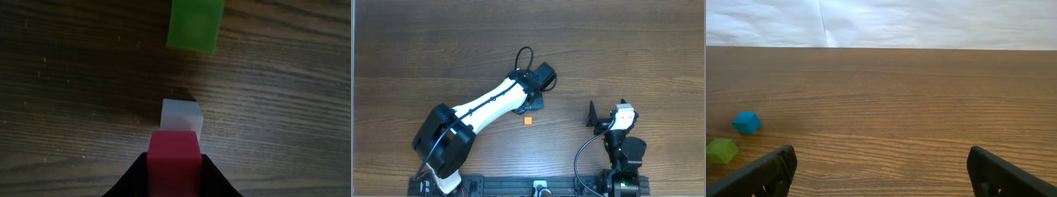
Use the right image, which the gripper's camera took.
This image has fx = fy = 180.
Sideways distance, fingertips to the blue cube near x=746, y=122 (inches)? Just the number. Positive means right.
-9.0
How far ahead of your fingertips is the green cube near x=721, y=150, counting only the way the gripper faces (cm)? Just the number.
10.9
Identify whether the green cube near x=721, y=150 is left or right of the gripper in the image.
left
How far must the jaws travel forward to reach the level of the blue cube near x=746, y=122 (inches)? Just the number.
6.6
